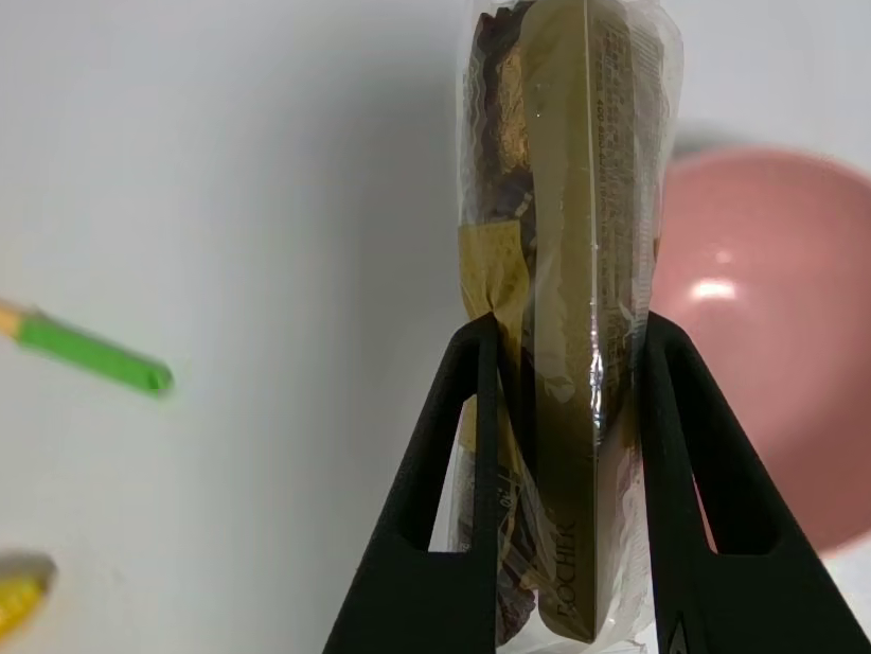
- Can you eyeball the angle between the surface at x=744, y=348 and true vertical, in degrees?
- Around 86°
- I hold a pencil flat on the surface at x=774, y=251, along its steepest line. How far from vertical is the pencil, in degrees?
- Around 41°
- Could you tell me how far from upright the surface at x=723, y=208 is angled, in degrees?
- Around 27°
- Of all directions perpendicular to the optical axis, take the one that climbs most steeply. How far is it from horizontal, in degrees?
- Around 13°
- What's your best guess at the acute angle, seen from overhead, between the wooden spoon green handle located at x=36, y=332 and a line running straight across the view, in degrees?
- Around 21°
